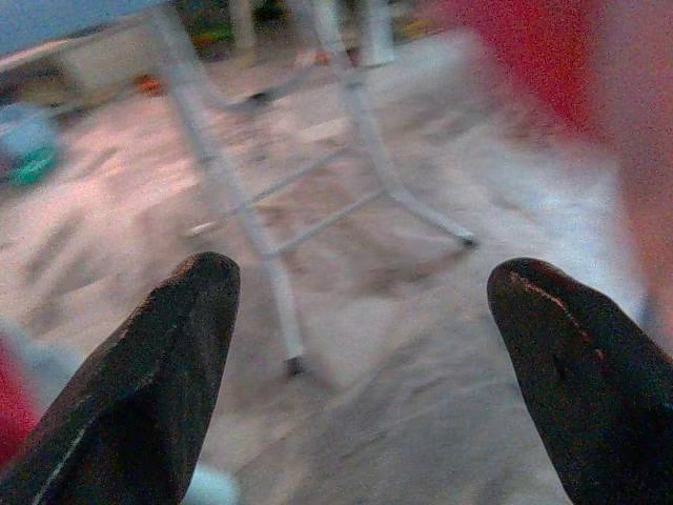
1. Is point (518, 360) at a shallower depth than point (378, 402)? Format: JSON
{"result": true}
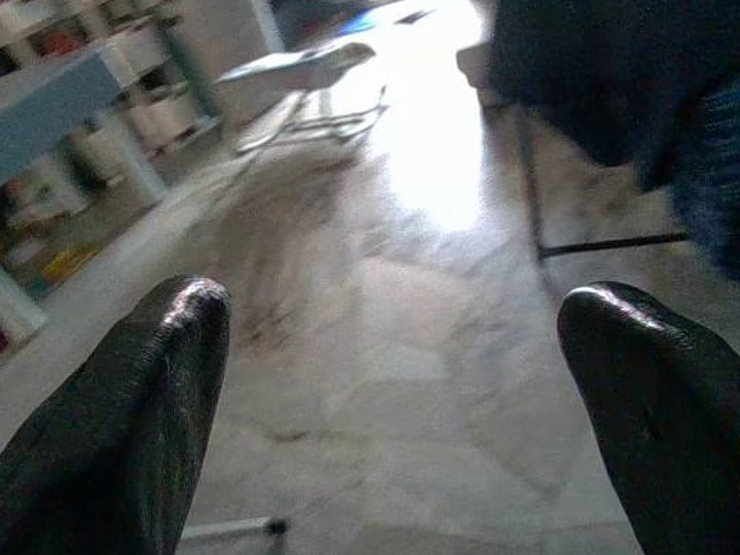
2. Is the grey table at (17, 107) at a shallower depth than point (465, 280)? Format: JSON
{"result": true}
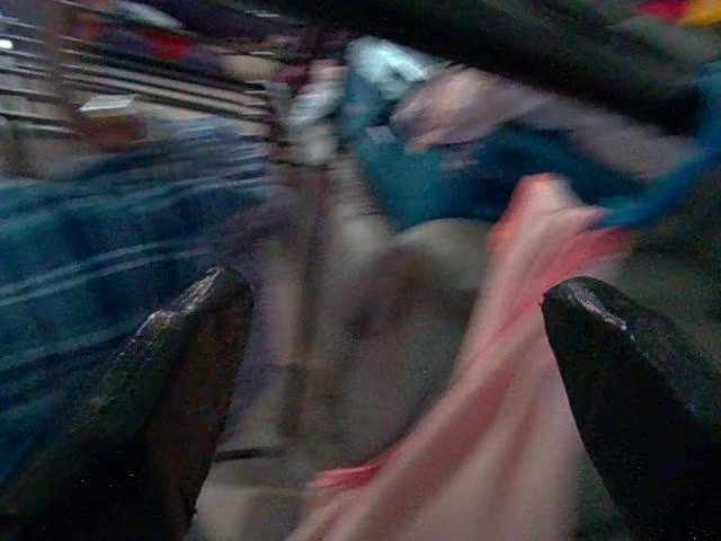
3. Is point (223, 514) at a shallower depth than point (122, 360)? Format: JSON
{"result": false}
